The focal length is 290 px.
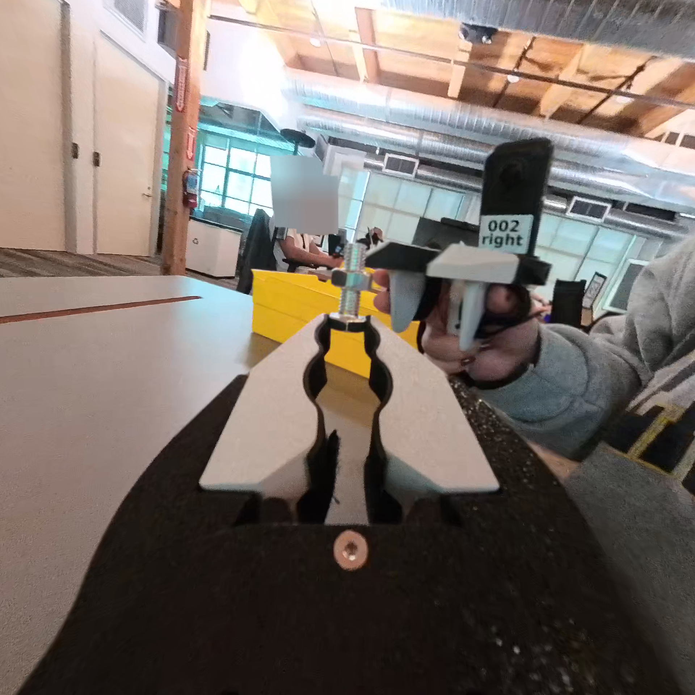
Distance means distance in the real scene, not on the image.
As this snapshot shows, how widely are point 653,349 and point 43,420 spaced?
1.740 feet

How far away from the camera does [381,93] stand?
398.0 cm

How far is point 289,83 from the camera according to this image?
4133mm

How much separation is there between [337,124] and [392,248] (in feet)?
19.24

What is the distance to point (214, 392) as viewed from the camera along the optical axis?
29.5cm

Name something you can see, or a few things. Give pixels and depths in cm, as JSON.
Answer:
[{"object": "table", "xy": [113, 376], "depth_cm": 27.7}]

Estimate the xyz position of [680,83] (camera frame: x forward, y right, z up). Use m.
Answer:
(3.082, 3.522, 2.795)

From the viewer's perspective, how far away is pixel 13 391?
8.84 inches

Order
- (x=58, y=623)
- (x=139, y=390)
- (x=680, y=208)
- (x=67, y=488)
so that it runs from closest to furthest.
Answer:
(x=58, y=623), (x=67, y=488), (x=139, y=390), (x=680, y=208)

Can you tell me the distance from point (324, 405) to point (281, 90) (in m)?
5.59

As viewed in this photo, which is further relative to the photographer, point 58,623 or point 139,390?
point 139,390

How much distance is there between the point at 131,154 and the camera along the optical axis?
3916mm

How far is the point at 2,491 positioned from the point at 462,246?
0.27 metres

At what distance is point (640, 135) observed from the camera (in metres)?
3.81

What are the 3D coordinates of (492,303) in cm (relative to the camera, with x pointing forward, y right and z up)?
(18.3, 9.1, 2.8)

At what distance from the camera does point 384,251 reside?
157 millimetres

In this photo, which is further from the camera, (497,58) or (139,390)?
(497,58)

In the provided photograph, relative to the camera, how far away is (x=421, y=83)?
4262mm
